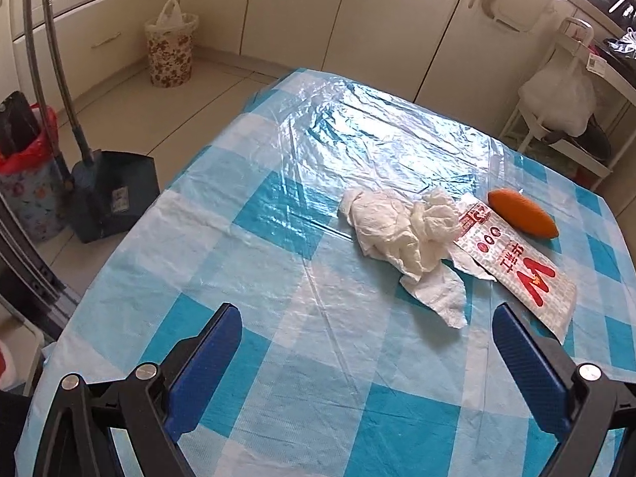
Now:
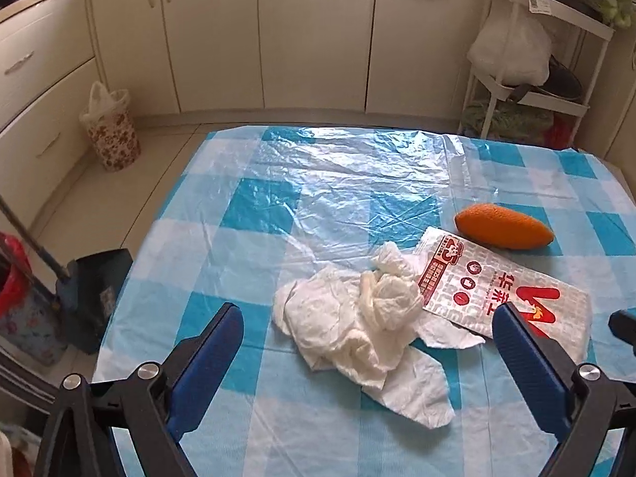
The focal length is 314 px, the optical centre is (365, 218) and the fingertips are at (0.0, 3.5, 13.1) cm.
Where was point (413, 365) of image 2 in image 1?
[443, 275]
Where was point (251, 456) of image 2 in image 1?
[293, 309]
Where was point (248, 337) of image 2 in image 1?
[315, 217]
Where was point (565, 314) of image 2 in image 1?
[556, 290]
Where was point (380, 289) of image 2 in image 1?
[431, 212]
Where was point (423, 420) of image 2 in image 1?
[444, 316]
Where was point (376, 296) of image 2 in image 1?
[427, 215]
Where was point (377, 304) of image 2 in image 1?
[428, 219]
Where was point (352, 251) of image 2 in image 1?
[407, 187]
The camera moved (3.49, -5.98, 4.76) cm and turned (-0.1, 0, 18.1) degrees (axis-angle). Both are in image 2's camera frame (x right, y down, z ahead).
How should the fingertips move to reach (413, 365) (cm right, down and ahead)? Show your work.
Same point in image 1: (443, 275)
Lens distortion: too large to triangulate
Depth by eye ~ 15.4 cm
Right of the camera ~ 2.6 cm
Down from the camera ~ 7.9 cm
From the fingertips = (right, down, depth) - fingertips = (2.6, 7.9, 15.4) - (0.0, 3.5, 13.1) = (2.6, 4.4, 2.3) cm
If I closed now, would that point be between the fingertips? no
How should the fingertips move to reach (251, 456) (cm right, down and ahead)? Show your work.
Same point in image 1: (293, 309)
Lens distortion: too large to triangulate
Depth by eye ~ 11.5 cm
Right of the camera ~ -5.7 cm
Down from the camera ~ 11.9 cm
From the fingertips = (right, down, depth) - fingertips = (-5.7, 11.9, 11.5) - (0.0, 3.5, 13.1) = (-5.7, 8.4, -1.6) cm
If I closed now, would that point be between the fingertips? no
